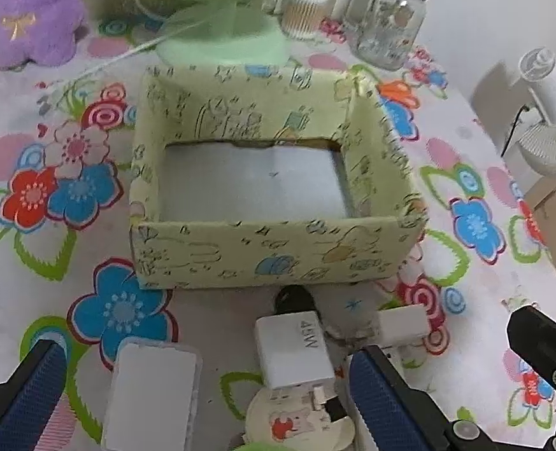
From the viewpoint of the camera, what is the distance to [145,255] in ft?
0.772

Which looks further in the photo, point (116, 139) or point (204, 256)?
point (116, 139)

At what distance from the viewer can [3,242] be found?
0.912 ft

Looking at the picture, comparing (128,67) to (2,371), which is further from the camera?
(128,67)

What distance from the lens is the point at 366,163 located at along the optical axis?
0.330 metres

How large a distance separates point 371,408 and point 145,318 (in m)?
0.221

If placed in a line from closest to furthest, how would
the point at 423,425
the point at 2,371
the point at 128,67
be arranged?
the point at 423,425 < the point at 2,371 < the point at 128,67

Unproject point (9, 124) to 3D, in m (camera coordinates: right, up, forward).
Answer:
(-0.288, 0.116, 0.345)

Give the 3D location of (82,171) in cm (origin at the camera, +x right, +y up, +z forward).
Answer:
(-18.2, 5.3, 33.3)

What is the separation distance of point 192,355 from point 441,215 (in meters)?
0.296

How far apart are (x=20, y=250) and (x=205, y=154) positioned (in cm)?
19.1

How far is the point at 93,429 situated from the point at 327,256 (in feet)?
0.676

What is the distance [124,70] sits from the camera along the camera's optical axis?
42.0cm

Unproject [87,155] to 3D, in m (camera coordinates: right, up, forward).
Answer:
(-0.182, 0.070, 0.343)

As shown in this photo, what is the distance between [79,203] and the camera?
1.034 feet

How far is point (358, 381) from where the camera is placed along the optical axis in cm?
11.0

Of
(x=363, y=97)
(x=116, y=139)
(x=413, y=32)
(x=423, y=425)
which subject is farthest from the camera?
(x=413, y=32)

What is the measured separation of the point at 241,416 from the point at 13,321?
0.193 metres

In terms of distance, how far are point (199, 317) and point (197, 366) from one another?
5.0 centimetres

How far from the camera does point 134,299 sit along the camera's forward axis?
0.932 feet

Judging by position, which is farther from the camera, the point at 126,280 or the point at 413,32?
the point at 413,32

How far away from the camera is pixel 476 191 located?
1.428ft

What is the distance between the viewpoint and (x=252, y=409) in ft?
0.836
